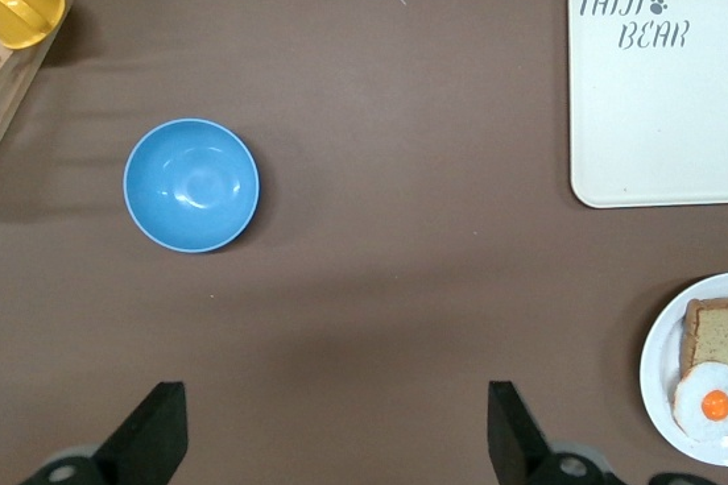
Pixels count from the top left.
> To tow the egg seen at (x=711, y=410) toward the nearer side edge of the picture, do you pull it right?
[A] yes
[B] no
A
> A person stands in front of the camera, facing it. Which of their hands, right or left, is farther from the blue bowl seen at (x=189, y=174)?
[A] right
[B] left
B
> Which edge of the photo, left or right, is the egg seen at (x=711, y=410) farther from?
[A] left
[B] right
A
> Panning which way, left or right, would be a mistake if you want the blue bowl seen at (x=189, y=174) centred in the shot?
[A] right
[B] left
A
